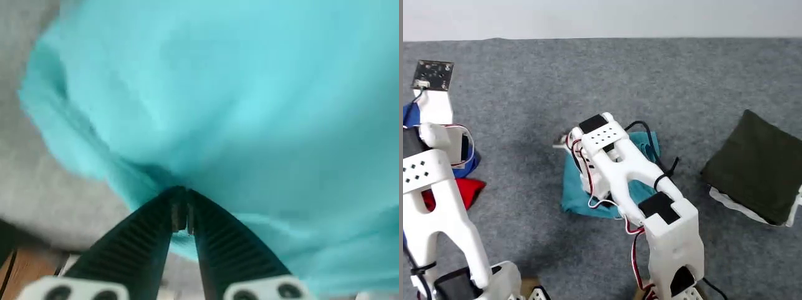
Guess how far point (27,182) is from the lens. In centimetres, please. Tell me briefly.
=> Close to 17.4 centimetres.
Depth estimate for point (23,185), please. In centimetres, please. Tell me briefly.
=> 17.7 centimetres.
From this vantage point, how far off is point (349,101)? In centimetres, please. Tell me briefly.
=> About 10.5 centimetres from the camera.
Judging by depth only, is point (172,208) nearer to the viewer than point (270,264)?
=> no
Measure point (270,264) to point (172,208), straight line. In centimetres, please. Tell me briefly.
=> About 4.8 centimetres, straight-line.
Estimate the distance between the camera and point (144,139). In centimetres, please. Tell me briefly.
=> Around 12.9 centimetres.
